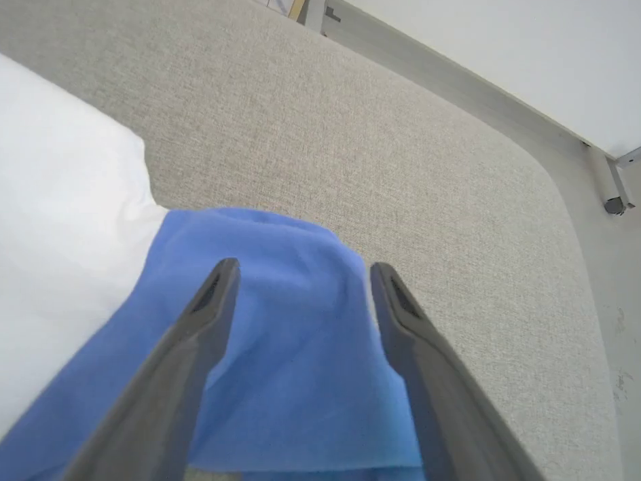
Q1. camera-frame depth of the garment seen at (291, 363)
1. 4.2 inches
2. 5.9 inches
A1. 1

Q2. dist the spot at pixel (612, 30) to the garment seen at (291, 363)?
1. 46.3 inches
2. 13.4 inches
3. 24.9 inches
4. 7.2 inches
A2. 1

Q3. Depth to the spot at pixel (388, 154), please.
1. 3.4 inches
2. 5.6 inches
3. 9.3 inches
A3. 3

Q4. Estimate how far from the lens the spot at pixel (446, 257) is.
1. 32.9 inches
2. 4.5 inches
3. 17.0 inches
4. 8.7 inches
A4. 4

